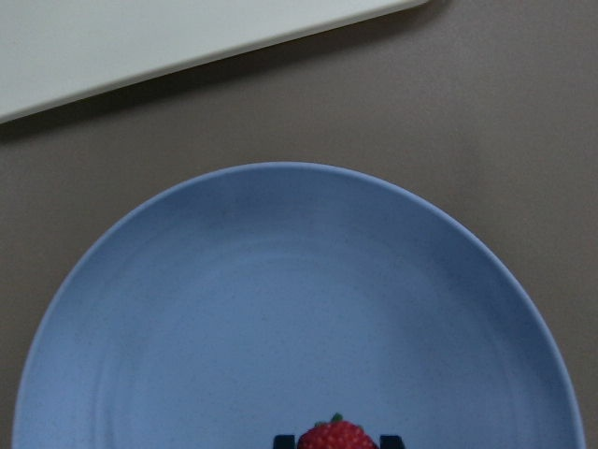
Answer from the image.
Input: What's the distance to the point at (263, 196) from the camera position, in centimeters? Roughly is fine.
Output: about 20 cm
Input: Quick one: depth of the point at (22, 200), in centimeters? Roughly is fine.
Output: about 23 cm
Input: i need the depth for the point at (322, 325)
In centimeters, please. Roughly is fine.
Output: about 19 cm
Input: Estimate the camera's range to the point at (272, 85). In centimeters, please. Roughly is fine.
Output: about 21 cm
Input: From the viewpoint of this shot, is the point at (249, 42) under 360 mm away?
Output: yes
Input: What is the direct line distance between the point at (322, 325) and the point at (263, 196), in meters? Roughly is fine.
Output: about 0.06 m
